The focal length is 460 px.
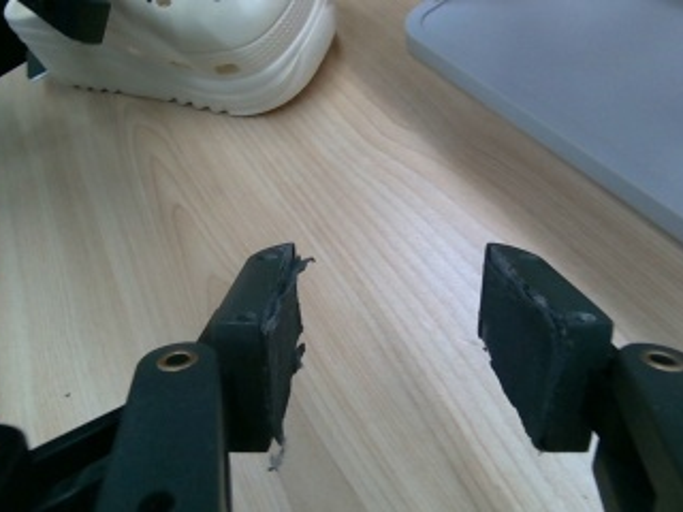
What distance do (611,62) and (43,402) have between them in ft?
1.058

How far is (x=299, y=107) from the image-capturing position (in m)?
0.281

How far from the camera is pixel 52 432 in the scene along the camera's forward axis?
0.710ft

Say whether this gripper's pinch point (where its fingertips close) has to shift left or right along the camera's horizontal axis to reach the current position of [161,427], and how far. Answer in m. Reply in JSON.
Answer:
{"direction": "left", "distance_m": 0.034}

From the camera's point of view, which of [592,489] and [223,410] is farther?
[592,489]

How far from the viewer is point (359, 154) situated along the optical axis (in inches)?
9.80

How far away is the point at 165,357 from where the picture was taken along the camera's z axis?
0.236 ft

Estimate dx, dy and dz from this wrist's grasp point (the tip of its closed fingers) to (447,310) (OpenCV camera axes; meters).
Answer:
(0.033, 0.014, 0.081)

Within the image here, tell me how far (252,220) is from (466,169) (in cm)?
11.2

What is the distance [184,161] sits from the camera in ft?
0.938

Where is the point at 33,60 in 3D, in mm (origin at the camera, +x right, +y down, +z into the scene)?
(-265, -168, 403)

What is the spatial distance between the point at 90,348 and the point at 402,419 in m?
0.161

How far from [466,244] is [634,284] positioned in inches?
2.65

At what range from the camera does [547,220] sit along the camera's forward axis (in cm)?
20.0

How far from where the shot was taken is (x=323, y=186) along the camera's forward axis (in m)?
0.245

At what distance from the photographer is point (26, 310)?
0.260 m

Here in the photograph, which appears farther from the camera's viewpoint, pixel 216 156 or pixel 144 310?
pixel 216 156

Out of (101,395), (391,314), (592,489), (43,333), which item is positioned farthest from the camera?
(43,333)

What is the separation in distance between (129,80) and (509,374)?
0.326 metres

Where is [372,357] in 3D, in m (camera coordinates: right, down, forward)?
(0.013, 0.042, 0.192)

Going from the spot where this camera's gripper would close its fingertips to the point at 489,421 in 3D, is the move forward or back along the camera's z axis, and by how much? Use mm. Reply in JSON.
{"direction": "forward", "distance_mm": 56}

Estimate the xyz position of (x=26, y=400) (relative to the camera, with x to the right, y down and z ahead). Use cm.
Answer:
(-15.5, 7.1, 23.0)

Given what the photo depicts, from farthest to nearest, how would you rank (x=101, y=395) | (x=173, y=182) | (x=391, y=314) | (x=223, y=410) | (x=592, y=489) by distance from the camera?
(x=173, y=182)
(x=101, y=395)
(x=391, y=314)
(x=592, y=489)
(x=223, y=410)

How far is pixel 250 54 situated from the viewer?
254 mm

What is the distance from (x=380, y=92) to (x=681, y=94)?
147mm

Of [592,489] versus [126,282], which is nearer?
[592,489]

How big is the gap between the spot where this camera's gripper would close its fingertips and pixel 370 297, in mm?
94
